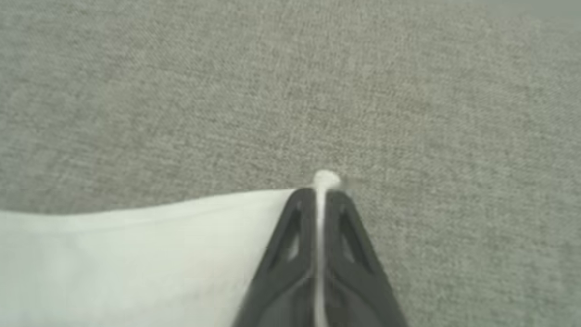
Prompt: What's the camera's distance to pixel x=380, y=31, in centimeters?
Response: 15.5 centimeters

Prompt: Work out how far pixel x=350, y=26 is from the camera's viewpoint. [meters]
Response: 0.156 meters

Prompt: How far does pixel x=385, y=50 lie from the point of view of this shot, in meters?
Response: 0.150 meters

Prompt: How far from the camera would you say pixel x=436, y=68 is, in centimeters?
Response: 14.7 centimeters

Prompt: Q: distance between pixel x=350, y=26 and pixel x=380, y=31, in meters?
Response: 0.010 meters

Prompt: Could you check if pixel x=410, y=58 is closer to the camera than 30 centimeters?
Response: yes

